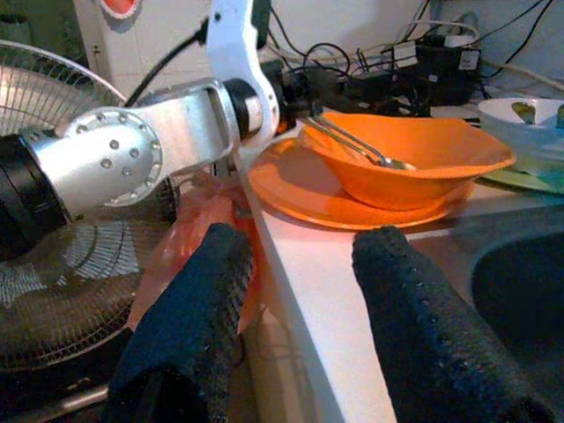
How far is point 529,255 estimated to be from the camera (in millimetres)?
308

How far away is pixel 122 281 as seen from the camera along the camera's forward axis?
1.880 ft

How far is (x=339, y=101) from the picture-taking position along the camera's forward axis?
70.2cm

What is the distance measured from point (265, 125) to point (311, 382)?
18.6 centimetres

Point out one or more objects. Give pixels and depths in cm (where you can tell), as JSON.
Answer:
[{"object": "orange bowl", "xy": [404, 159]}, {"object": "fan", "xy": [54, 247], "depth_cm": 53.2}]

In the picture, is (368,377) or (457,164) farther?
(457,164)

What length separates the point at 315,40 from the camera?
842 millimetres

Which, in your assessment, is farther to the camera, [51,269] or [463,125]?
[51,269]

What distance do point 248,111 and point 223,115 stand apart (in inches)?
0.94

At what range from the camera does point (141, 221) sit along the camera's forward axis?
1.901 ft

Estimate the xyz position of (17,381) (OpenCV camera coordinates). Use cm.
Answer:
(-41.1, 27.3, 55.8)

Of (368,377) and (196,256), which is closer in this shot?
(196,256)

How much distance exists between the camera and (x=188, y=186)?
0.601 metres

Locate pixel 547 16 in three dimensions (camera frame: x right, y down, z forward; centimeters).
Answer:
(44.8, -31.8, 59.0)

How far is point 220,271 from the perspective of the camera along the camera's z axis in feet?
0.254

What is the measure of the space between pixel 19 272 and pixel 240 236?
1.872ft

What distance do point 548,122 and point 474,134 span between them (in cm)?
18.4

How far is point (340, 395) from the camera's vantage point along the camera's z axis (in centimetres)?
17.2
